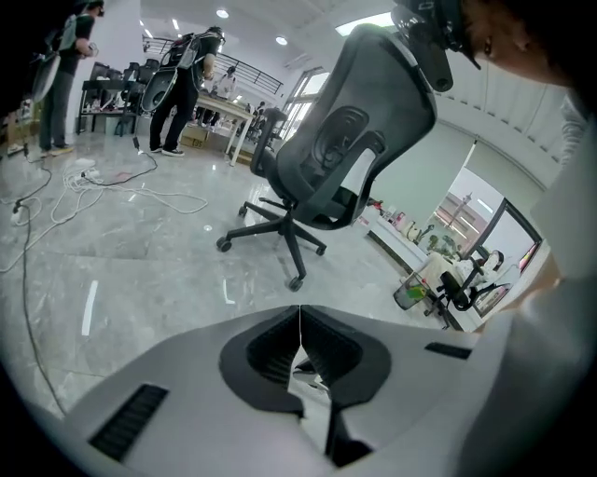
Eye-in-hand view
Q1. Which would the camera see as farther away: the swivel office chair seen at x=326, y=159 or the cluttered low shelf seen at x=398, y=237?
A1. the cluttered low shelf

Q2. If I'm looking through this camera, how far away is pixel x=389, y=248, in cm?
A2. 215.4 centimeters

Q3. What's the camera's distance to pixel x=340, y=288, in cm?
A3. 83.5 centimeters

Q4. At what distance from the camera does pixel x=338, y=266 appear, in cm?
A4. 103.4 centimeters

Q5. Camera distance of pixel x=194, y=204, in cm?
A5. 77.3 centimeters

